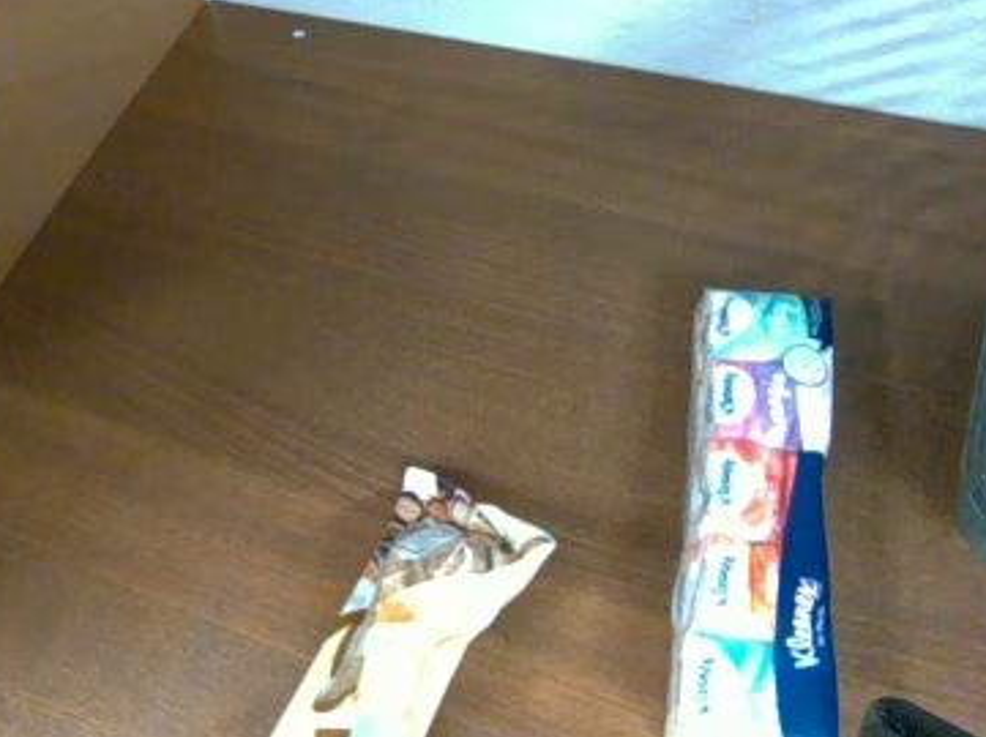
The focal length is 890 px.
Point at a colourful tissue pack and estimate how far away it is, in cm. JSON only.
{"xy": [757, 664], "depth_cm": 43.1}
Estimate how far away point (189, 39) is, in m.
0.802
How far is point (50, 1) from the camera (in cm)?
65.6
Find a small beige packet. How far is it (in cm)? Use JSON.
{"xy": [460, 555], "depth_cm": 48.0}
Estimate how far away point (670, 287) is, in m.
0.607
